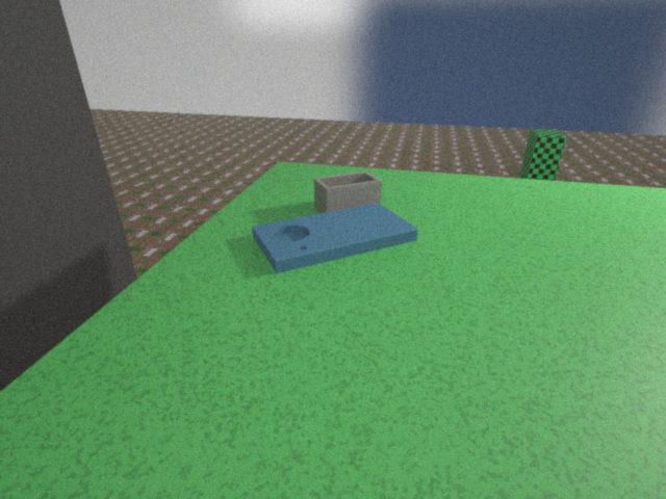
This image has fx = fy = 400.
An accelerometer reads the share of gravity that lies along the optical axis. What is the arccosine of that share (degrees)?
61°

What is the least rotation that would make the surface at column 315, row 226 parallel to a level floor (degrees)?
0°

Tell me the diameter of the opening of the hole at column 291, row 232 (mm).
37 mm

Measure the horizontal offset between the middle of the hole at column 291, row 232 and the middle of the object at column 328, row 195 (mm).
110 mm

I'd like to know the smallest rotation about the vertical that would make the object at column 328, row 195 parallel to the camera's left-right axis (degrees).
23°

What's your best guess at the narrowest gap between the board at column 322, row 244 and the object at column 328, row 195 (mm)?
6 mm

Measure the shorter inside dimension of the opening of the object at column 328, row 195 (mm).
30 mm

